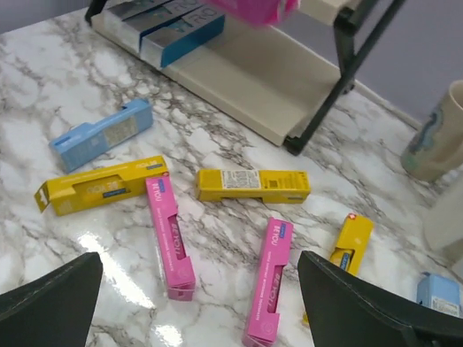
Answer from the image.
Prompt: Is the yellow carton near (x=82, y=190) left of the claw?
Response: yes

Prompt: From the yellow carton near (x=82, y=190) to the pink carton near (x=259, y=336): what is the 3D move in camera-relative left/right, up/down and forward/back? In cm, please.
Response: right: 22.4 centimetres, down: 16.4 centimetres, back: 8.7 centimetres

